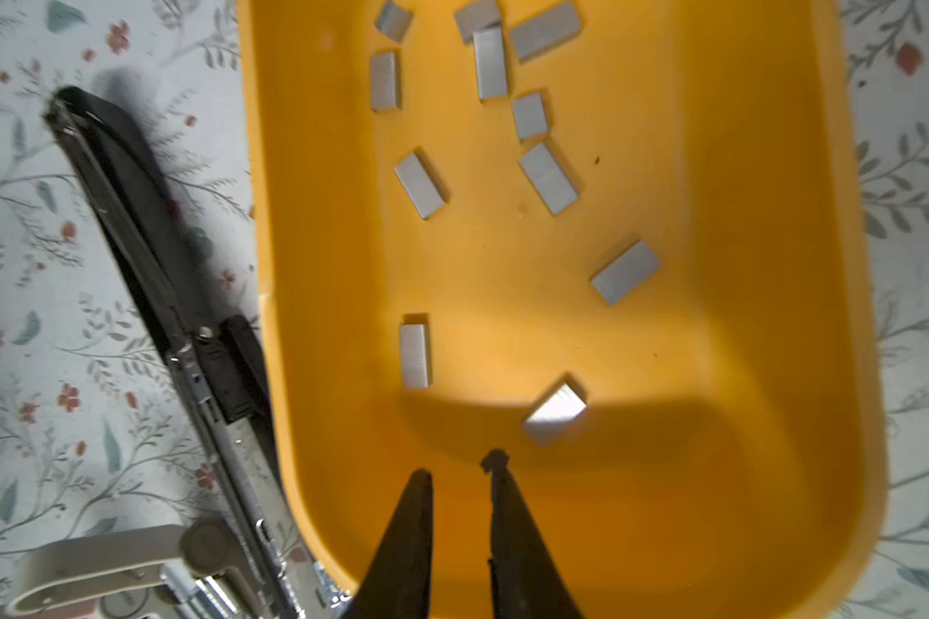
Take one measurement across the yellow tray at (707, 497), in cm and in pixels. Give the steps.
Physical size ≈ 16.4 cm
Opposite edges: (261, 295), (863, 249)
Size in pixels = √((863 - 261)² + (295 - 249)²) = 604 px
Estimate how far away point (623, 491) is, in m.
0.15
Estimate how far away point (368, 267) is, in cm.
17.7
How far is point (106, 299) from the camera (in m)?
0.23
